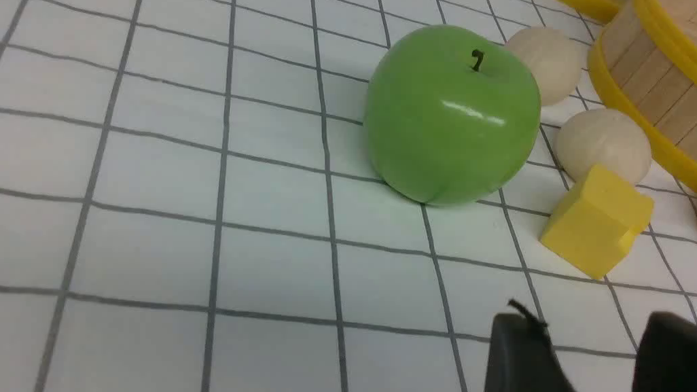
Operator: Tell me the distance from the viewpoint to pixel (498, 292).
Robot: 26.3 cm
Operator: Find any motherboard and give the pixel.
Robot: not in frame
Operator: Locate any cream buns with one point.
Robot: (603, 145)
